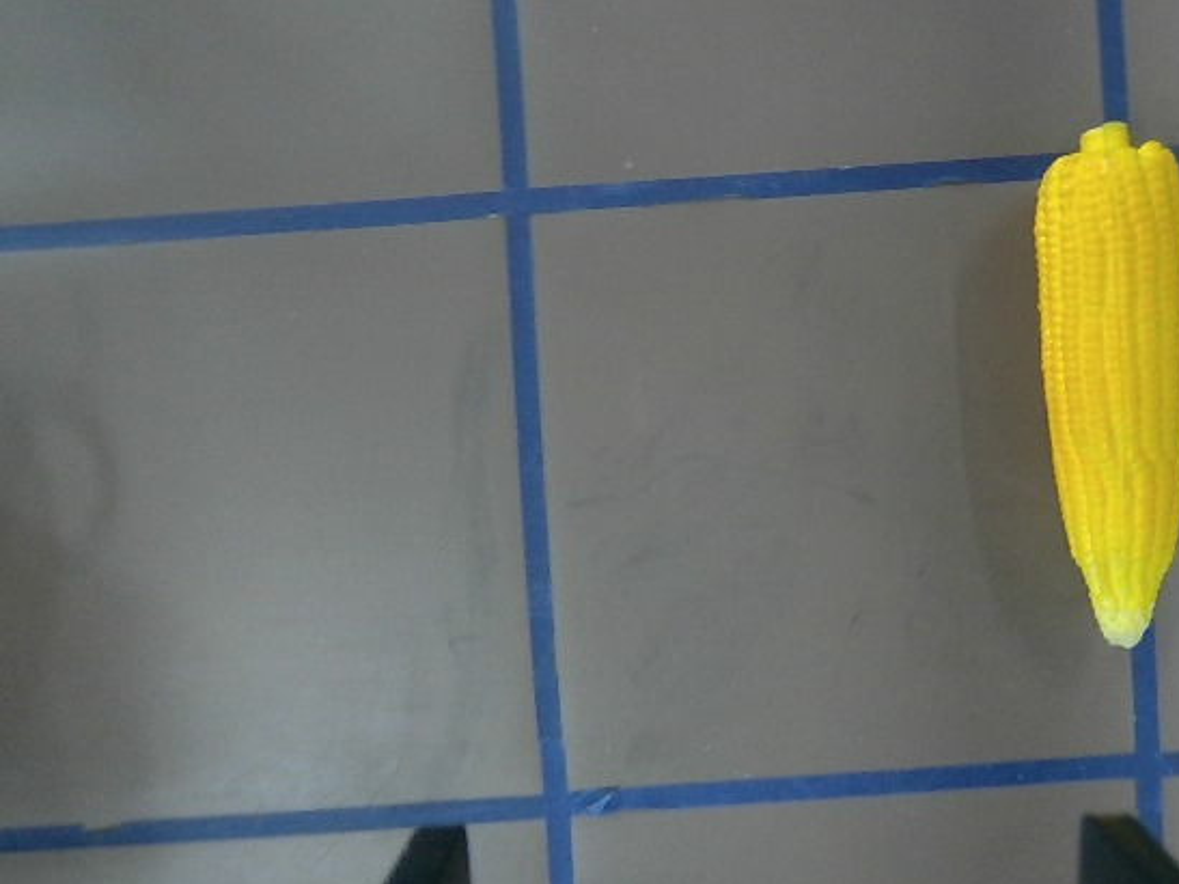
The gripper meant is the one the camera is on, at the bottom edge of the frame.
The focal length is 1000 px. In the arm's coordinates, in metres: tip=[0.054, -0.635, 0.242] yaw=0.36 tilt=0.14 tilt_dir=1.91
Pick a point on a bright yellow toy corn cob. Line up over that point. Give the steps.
Bright yellow toy corn cob: pixel (1108, 221)
Going straight down, the gripper lands at: (726, 642)
Error right in the picture ≈ 0.134 m
Error up in the picture ≈ 0.148 m
Picture right, in the arm's axes = (cos(yaw), sin(yaw)) = (cos(0.36), sin(0.36)) = (0.936, 0.352)
Picture up, in the arm's axes = (-sin(yaw), cos(yaw)) = (-0.352, 0.936)
Move = error right * picture right + error up * picture up = 0.134 * (0.936, 0.352) + 0.148 * (-0.352, 0.936) = (0.073, 0.186) m
Goal = tip + move = (0.054, -0.635) + (0.073, 0.186) = (0.127, -0.449) m
Distance to move = sqrt(0.073^2 + 0.186^2) = 0.200 m
Lined up before moving (within 0.02 m)? 0.200 >= 0.02, so no
